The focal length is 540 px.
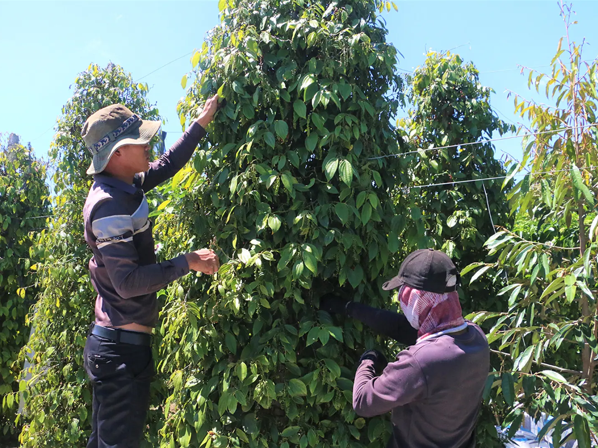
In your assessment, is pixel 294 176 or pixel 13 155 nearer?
pixel 294 176

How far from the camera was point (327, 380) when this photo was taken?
2.20 metres

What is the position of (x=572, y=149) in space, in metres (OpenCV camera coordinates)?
(1.21, -0.33, 2.41)

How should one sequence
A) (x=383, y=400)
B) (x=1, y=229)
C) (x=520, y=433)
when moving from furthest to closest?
(x=1, y=229) → (x=520, y=433) → (x=383, y=400)

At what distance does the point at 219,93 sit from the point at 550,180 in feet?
5.13

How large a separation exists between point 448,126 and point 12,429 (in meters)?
5.29

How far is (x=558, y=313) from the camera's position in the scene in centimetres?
272

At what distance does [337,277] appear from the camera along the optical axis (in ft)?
8.43

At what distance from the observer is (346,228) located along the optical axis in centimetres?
237

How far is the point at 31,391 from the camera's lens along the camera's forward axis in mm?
3807

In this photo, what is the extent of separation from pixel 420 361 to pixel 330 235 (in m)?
0.68

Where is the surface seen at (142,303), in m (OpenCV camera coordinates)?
(-0.70, 0.36, 2.38)

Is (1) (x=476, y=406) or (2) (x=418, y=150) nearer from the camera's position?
(1) (x=476, y=406)

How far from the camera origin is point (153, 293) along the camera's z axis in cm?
248

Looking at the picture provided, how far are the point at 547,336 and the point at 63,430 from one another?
324 cm

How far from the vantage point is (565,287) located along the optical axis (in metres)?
2.14

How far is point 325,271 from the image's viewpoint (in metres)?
2.37

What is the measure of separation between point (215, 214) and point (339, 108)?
0.76 m

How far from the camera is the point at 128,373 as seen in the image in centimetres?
232

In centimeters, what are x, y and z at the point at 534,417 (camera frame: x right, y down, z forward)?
(100, 82, 230)

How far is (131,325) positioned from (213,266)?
1.54ft

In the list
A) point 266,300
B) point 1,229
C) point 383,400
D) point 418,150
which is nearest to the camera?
point 383,400

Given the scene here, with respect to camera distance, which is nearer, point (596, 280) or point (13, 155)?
point (596, 280)
